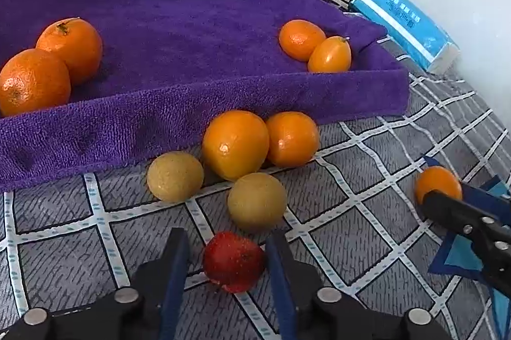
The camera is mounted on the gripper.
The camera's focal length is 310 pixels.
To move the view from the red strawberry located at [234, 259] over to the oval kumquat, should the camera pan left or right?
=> right
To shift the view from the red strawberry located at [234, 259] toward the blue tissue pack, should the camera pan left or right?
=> right
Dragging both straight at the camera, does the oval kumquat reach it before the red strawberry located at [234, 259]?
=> no
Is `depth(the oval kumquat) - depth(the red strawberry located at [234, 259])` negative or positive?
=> positive
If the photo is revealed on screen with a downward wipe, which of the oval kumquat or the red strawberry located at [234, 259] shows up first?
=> the oval kumquat
